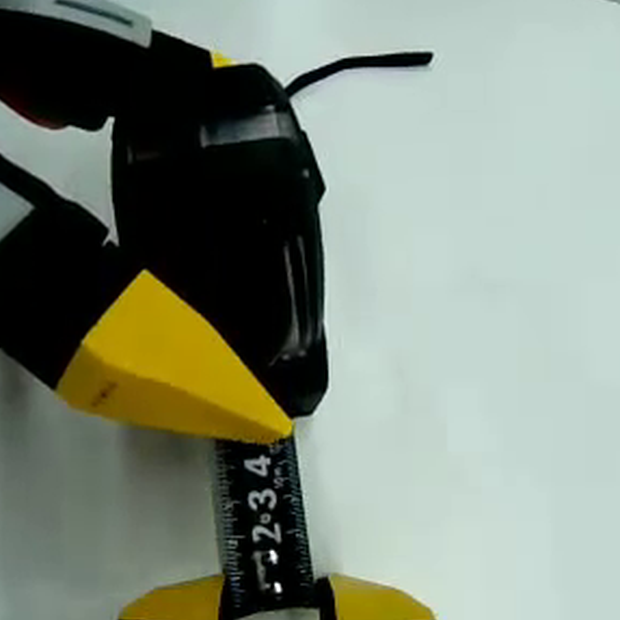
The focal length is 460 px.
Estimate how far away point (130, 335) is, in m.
0.08
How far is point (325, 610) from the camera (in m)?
0.09
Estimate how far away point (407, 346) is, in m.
0.15
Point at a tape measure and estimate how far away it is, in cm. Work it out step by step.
Position in the image: (262, 530)
Opposite edges: (218, 531), (303, 518)
Span in the image = sqrt((303 - 218)**2 + (531 - 518)**2) = 86 px
True span ~ 2.3 cm
Depth = focal length * true span / span in the image = 460 * 2.3 / 86 = 12.3 cm
